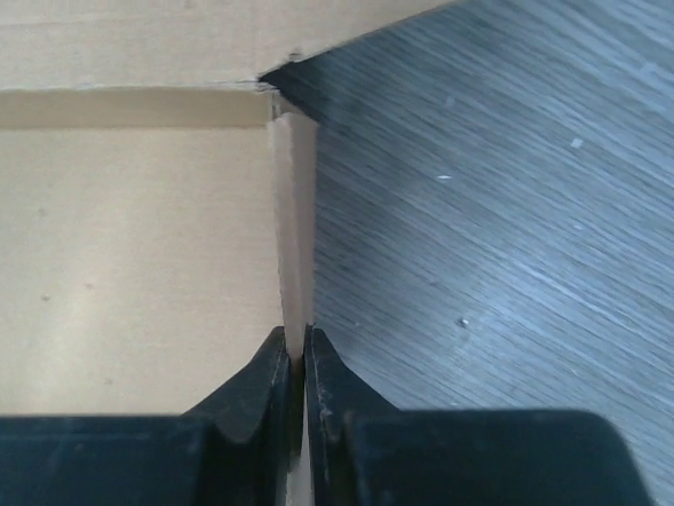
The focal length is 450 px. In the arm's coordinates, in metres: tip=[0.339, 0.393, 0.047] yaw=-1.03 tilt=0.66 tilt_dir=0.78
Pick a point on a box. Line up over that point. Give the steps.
Box: pixel (128, 180)
Going straight down, the gripper lands at: (309, 308)
Error right in the picture ≈ -0.074 m
Error up in the picture ≈ 0.049 m
Picture right, in the arm's axes = (cos(yaw), sin(yaw)) = (cos(-1.03), sin(-1.03)) = (0.515, -0.857)
Picture up, in the arm's axes = (-sin(yaw), cos(yaw)) = (0.857, 0.515)
Move = error right · picture right + error up · picture up = -0.074 · (0.515, -0.857) + 0.049 · (0.857, 0.515) = (0.004, 0.089) m
Target = tip + move = (0.339, 0.393) + (0.004, 0.089) = (0.343, 0.482) m
Distance to move = √(0.004² + 0.089²) = 0.089 m
Lined up to begin with (within 0.02 m)? 0.089 ≥ 0.02, so no
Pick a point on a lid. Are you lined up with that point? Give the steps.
Lid: pixel (22, 45)
Going straight down, the gripper lands at: (309, 308)
Error right in the picture ≈ -0.103 m
Error up in the picture ≈ 0.097 m
Picture right, in the arm's axes = (cos(yaw), sin(yaw)) = (cos(-1.03), sin(-1.03)) = (0.515, -0.857)
Picture up, in the arm's axes = (-sin(yaw), cos(yaw)) = (0.857, 0.515)
Move = error right · picture right + error up · picture up = -0.103 · (0.515, -0.857) + 0.097 · (0.857, 0.515) = (0.030, 0.138) m
Target = tip + move = (0.339, 0.393) + (0.030, 0.138) = (0.369, 0.531) m
Distance to move = √(0.030² + 0.138²) = 0.141 m
Lined up (within 0.02 m)? 0.141 ≥ 0.02, so no
